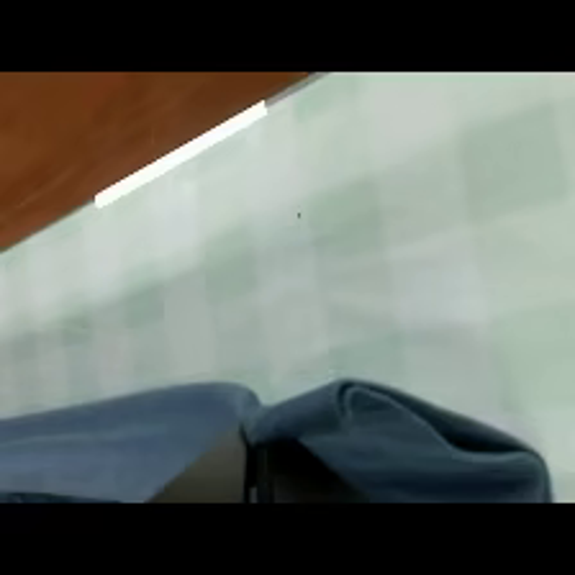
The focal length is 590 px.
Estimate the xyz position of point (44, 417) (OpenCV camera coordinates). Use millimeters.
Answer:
(-156, 74, 448)

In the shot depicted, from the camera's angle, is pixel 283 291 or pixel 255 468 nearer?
pixel 255 468

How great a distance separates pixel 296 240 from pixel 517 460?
144 millimetres

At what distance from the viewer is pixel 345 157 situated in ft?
0.926

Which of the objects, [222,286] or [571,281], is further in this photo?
[222,286]

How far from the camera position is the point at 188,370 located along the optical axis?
1.152ft

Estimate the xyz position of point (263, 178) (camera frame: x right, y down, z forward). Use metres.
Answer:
(0.007, -0.076, 0.315)

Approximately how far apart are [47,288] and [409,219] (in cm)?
30.0

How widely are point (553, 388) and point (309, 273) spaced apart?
12.2cm

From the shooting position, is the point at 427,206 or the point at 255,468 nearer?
the point at 255,468

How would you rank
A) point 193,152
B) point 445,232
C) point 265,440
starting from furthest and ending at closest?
point 193,152, point 445,232, point 265,440

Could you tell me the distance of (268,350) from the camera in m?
0.311

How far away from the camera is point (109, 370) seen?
15.89 inches

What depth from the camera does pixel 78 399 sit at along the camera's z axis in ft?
1.408

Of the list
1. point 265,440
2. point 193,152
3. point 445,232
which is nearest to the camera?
point 265,440

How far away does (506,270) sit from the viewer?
0.768ft

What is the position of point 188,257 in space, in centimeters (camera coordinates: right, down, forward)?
(-3.7, -3.7, 35.2)

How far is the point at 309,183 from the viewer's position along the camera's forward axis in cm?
29.6

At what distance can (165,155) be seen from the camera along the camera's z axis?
0.364m

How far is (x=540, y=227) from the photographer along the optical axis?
0.226 meters

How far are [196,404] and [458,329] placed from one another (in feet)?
0.530

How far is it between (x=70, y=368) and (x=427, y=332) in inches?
10.94

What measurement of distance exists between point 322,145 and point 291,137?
0.020 m
